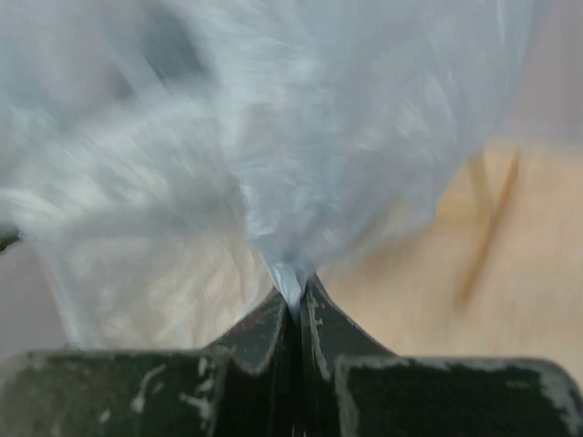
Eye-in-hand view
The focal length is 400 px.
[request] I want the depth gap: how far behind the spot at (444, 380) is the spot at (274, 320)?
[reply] Around 0.062 m, I think.
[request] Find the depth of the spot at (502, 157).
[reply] Its depth is about 0.661 m.
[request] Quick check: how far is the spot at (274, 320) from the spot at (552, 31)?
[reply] About 0.623 m, straight-line.
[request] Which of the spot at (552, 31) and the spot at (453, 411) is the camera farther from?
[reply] It would be the spot at (552, 31).
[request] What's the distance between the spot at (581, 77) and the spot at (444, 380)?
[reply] I'd say 0.669 m.
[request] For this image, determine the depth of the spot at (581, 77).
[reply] Maybe 0.529 m.
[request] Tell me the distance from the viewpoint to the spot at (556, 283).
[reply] 0.471 m, roughly.
